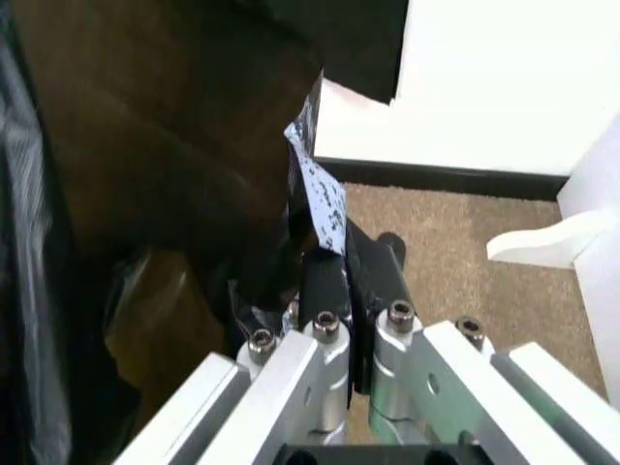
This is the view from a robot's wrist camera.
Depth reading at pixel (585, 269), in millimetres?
521
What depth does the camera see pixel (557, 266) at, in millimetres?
562
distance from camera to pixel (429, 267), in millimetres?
580
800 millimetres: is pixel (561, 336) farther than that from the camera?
nope
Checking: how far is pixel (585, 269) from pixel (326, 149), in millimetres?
470
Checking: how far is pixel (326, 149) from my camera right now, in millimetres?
624
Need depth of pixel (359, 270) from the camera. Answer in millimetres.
106
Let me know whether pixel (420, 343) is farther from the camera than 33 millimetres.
yep
